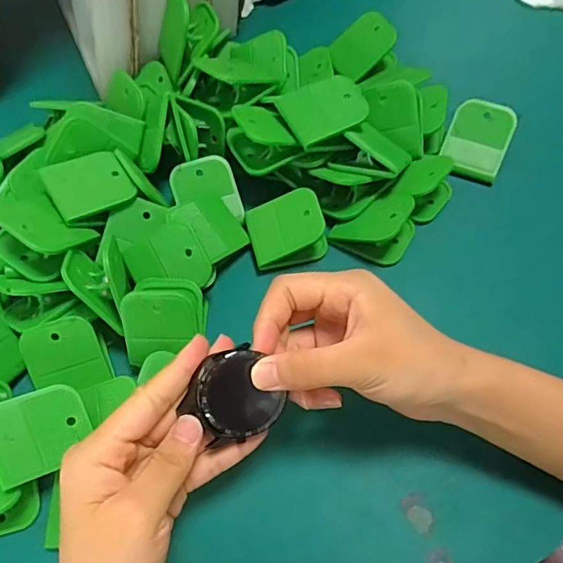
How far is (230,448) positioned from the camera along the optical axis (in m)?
0.254

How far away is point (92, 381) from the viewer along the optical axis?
321 mm

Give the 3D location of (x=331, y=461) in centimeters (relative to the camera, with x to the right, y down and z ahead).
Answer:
(3.1, 11.3, 30.0)

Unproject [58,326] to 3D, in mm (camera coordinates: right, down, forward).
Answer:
(-142, 30, 319)

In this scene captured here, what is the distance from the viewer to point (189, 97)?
0.404m

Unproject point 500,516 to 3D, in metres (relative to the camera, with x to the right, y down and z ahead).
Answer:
(0.130, 0.140, 0.282)

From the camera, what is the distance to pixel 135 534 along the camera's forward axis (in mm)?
195

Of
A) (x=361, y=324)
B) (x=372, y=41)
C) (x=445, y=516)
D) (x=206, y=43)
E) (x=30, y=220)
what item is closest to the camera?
(x=361, y=324)

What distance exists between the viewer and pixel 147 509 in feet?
0.659

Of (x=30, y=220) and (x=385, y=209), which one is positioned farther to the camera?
(x=385, y=209)

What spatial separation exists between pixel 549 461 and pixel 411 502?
0.262ft

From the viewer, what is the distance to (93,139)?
1.242ft

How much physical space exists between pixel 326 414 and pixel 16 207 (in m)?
0.236

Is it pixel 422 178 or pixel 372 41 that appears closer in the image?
pixel 422 178

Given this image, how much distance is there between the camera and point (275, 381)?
0.783ft

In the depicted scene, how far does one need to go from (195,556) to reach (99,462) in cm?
9.2

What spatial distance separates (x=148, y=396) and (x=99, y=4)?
0.316 m

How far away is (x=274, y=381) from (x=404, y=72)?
320 millimetres

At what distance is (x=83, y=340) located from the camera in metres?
0.321

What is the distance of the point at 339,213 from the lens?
0.389 metres

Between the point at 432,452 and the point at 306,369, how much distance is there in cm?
12.4

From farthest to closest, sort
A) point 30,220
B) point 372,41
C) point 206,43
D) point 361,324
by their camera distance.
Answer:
point 372,41, point 206,43, point 30,220, point 361,324

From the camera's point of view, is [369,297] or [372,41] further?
[372,41]
